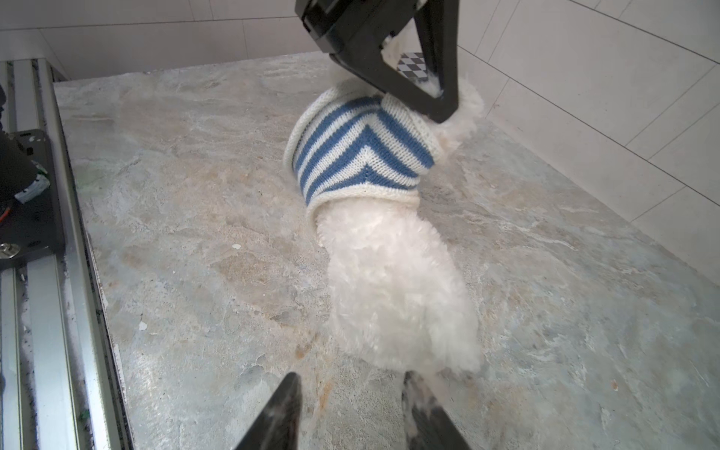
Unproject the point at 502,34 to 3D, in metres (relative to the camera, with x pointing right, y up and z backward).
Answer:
(0.283, 0.356, -0.553)

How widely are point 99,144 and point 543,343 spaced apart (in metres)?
0.620

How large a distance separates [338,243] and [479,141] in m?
0.463

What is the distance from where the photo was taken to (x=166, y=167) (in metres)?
0.339

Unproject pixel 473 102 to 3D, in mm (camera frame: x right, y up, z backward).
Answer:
(74, 74, -176)

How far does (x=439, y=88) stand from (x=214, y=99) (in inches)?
17.30

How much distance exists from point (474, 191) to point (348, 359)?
32.6 centimetres

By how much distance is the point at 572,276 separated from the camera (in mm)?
366

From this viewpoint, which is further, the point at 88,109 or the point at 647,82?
the point at 647,82

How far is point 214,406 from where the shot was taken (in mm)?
198

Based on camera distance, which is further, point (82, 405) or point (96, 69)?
point (96, 69)

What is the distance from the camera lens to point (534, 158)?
532 millimetres

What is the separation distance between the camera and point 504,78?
573mm

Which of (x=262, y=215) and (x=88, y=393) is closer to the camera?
(x=88, y=393)

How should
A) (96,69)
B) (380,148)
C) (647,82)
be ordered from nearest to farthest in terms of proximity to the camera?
(380,148), (647,82), (96,69)

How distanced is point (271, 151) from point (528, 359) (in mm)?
422

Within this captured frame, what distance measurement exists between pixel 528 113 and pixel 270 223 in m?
0.559

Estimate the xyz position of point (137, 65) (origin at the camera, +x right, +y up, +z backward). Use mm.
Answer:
(-443, 296, -501)

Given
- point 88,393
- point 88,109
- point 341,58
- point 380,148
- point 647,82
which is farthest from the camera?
point 647,82

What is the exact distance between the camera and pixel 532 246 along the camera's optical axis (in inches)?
15.16

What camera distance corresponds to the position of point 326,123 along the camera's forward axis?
0.184m

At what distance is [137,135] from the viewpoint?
1.200 ft

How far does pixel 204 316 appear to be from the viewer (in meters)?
0.239
